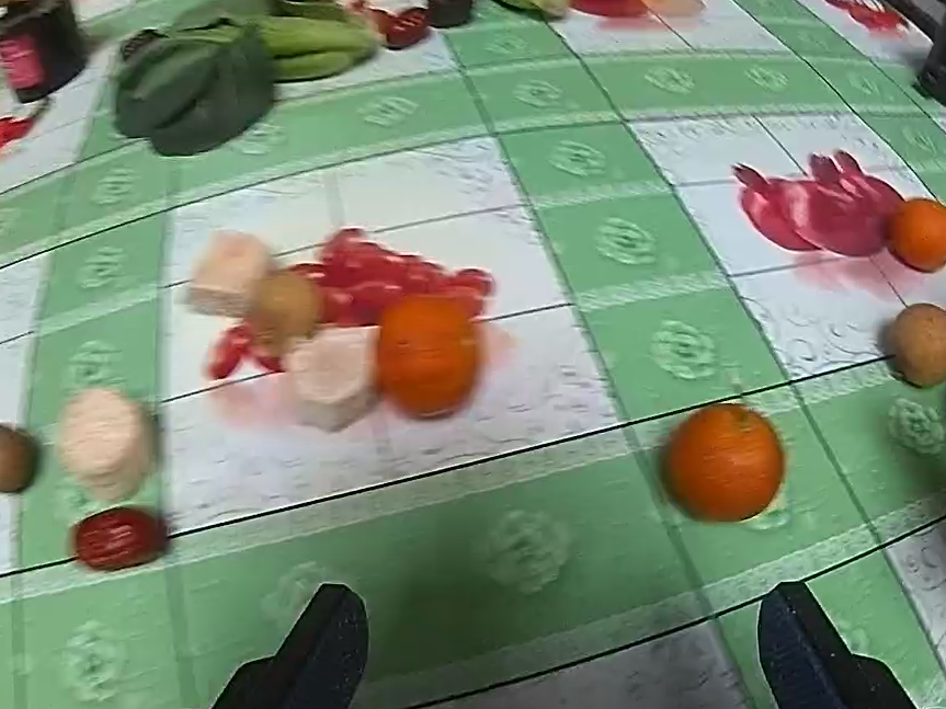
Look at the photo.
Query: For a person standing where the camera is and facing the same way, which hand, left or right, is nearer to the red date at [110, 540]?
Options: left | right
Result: left
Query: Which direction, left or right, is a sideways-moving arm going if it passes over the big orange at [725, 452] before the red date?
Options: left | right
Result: left
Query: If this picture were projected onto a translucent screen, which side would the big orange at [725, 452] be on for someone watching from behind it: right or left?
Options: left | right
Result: left
